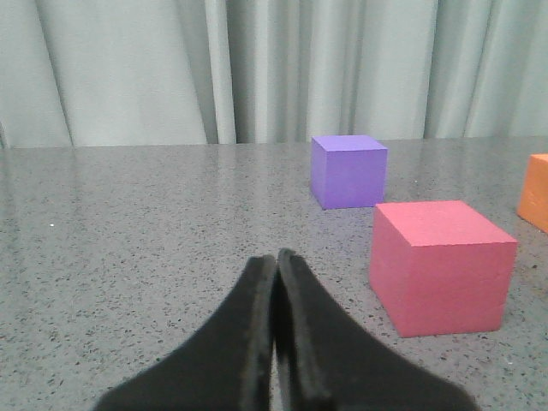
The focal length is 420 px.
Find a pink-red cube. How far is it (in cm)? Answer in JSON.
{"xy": [442, 260], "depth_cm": 23.2}
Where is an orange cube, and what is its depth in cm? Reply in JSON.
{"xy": [533, 205], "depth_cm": 38.6}
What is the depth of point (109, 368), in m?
0.222
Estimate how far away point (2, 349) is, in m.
0.235
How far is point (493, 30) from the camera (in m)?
0.647
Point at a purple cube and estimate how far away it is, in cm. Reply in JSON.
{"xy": [348, 163], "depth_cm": 40.4}
